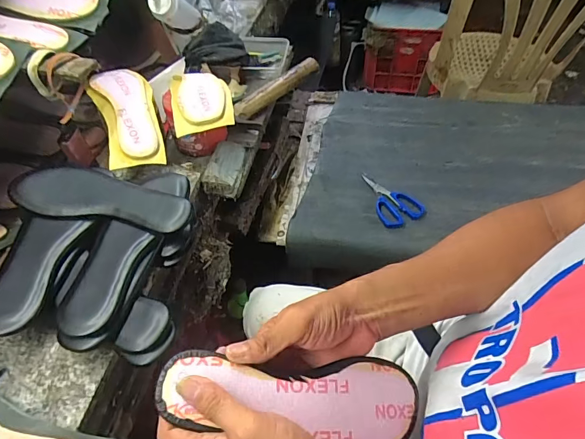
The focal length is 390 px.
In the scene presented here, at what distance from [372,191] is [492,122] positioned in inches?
14.99

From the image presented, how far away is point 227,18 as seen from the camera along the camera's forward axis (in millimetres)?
905

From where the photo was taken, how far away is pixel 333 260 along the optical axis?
0.799m

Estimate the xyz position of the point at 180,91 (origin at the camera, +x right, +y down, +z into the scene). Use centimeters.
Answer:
(-18.9, -21.4, 65.8)

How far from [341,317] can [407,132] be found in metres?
0.699

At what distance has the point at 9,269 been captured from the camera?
18.98 inches

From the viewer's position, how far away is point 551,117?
0.962 m

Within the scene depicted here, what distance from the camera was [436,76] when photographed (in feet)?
4.009

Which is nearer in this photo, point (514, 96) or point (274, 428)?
point (274, 428)

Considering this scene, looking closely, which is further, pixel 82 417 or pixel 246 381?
pixel 82 417

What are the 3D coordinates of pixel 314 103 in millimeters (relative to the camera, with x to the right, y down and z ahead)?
(60, -308, 1045)

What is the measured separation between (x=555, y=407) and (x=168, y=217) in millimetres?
438

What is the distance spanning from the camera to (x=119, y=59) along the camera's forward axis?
3.379 ft

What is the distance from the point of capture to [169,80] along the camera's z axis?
0.745 meters

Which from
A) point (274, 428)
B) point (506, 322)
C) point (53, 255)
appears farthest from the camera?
point (53, 255)

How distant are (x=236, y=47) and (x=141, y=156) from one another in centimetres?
36.1

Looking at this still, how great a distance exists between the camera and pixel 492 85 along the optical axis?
1.106 meters

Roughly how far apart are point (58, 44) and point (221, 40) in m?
0.316

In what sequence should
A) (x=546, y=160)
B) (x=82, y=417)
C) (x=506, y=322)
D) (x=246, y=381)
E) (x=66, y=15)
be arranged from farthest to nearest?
(x=546, y=160) > (x=66, y=15) > (x=82, y=417) > (x=506, y=322) > (x=246, y=381)

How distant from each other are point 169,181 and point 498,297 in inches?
17.37

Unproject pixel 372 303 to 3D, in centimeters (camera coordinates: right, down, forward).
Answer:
(7.8, 8.2, 38.1)

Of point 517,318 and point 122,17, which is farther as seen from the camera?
point 122,17

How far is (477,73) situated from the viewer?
1247 mm
